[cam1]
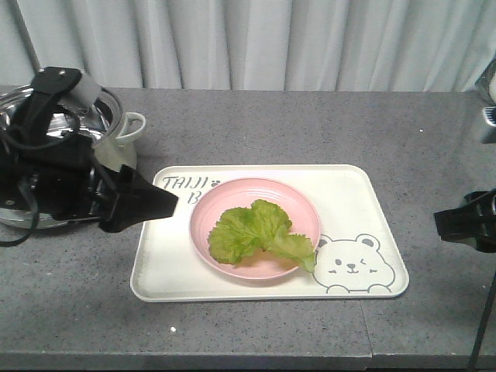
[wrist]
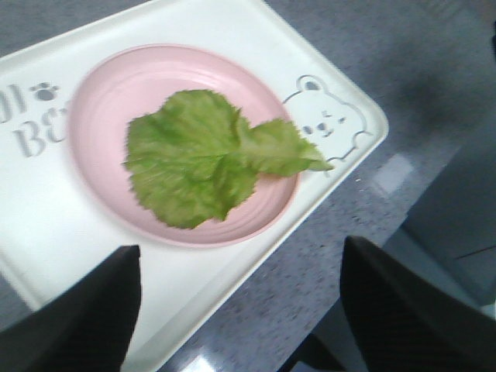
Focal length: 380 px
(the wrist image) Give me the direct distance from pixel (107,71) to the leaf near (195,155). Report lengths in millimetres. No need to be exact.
115 millimeters
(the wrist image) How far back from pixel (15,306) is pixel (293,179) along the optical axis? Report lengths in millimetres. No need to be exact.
82 millimeters
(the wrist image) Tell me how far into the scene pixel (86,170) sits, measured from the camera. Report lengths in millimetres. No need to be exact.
308 millimeters
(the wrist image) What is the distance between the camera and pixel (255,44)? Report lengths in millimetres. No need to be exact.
429 millimeters
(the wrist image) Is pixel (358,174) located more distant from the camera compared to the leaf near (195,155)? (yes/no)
yes
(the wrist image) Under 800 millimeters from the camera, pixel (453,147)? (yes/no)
yes
